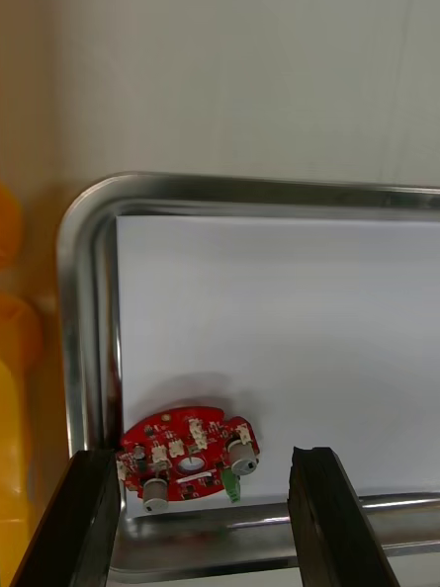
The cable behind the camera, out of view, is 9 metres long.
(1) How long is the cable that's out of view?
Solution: 9 metres.
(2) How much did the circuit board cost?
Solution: The photo can't show what the circuit board cost.
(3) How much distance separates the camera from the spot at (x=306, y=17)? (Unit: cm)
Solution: 18.7
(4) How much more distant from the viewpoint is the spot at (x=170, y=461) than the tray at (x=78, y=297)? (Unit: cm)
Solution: 6.0
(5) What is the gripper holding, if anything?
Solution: Nothing, as far as can be seen.
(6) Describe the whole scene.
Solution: A shiny metal tray lined with something flat and white sits on a pale surface, with a red circuit board near its lower left corner. Two dark gripper fingers reach in from the bottom edge, and some yellow-orange objects are partly visible on the left.
